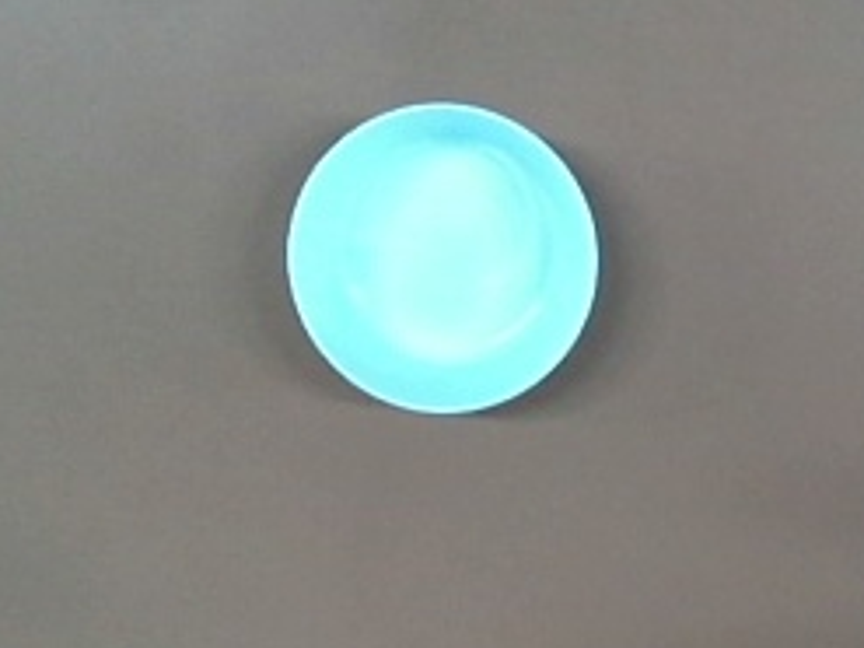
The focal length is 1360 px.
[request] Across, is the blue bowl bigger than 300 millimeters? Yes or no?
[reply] No
